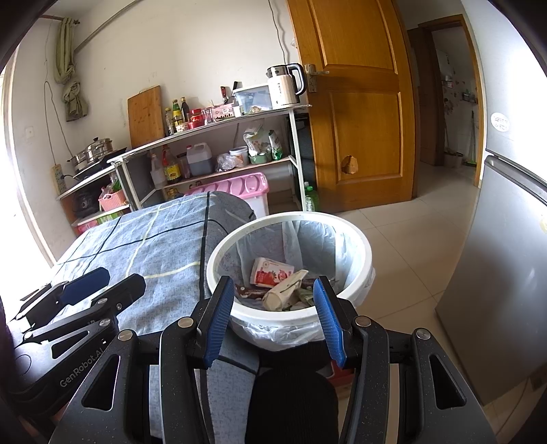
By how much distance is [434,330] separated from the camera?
0.548 metres

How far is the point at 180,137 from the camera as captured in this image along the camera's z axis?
3.669 feet

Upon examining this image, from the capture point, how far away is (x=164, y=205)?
1.889ft

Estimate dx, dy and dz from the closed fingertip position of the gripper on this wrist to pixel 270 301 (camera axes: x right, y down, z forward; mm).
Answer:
(-4, 73, 179)

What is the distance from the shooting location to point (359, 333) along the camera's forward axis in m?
0.072

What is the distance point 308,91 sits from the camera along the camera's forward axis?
992 millimetres

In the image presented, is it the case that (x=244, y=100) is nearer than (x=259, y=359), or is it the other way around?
(x=259, y=359)

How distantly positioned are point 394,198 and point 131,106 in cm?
211.8

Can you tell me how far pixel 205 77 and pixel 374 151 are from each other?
4.178ft

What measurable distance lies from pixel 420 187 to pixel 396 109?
84.9cm

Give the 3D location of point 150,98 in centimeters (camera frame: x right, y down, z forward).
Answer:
(-88.7, -95.6, 112.3)

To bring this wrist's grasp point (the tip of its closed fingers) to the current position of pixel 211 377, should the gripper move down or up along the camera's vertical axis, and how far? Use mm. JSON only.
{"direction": "down", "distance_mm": 114}

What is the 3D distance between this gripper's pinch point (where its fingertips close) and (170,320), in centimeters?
17.6

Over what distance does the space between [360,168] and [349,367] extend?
138.2cm

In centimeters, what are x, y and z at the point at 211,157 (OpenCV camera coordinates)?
(-41.3, -49.6, 133.8)

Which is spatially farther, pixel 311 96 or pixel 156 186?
pixel 156 186

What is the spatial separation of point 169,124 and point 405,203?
1838mm

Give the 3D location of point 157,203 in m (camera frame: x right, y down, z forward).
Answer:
(-0.845, -0.192, 1.375)

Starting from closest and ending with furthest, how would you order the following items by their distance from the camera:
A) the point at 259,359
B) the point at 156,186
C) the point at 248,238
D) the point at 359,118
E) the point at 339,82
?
the point at 259,359
the point at 248,238
the point at 339,82
the point at 359,118
the point at 156,186

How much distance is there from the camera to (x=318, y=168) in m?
1.245

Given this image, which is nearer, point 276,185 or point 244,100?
point 244,100

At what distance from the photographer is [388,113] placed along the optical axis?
1.052 meters

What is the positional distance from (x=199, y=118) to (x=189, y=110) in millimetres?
157

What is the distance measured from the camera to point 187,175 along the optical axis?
1364 mm

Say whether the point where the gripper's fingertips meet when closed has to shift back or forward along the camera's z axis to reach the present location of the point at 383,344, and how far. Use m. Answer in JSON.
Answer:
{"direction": "back", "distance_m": 0.069}

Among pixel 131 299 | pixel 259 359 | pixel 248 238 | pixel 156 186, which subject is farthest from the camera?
pixel 156 186

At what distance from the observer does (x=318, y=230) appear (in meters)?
0.391
